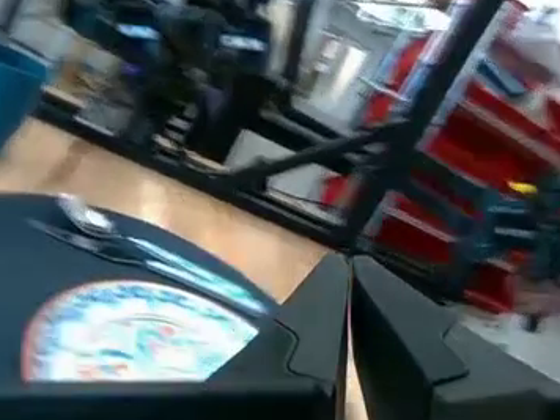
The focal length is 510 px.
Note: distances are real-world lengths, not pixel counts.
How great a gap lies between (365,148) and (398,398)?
804mm

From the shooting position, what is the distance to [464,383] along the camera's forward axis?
0.06 metres

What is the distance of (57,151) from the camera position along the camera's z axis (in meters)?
0.63

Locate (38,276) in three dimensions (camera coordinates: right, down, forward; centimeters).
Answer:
(-16.9, 4.6, 36.7)

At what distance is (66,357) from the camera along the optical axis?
0.30m

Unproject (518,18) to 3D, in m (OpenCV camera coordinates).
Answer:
(1.272, -1.024, 2.610)

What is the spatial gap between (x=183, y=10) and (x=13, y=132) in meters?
0.22

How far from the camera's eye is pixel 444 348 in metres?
0.07

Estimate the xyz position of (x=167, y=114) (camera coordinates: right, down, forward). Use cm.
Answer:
(-16.0, -13.7, 72.9)

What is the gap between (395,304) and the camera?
0.08 meters

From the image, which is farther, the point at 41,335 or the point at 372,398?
the point at 41,335

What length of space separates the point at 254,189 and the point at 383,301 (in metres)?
0.75

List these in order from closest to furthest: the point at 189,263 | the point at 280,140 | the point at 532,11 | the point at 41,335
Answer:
the point at 41,335 → the point at 189,263 → the point at 280,140 → the point at 532,11

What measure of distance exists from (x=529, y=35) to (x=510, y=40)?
9.6 cm

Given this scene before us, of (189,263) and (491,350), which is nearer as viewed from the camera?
(491,350)

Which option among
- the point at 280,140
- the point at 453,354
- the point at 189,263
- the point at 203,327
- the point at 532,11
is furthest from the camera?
the point at 532,11

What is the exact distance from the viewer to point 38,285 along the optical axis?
0.36 m

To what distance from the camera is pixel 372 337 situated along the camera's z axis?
0.279ft

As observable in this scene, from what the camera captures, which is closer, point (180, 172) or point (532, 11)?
point (180, 172)

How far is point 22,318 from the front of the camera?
0.33 metres

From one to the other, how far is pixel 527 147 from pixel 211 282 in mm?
2587

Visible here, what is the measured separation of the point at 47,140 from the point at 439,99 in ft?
1.88

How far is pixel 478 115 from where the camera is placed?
2.57 m
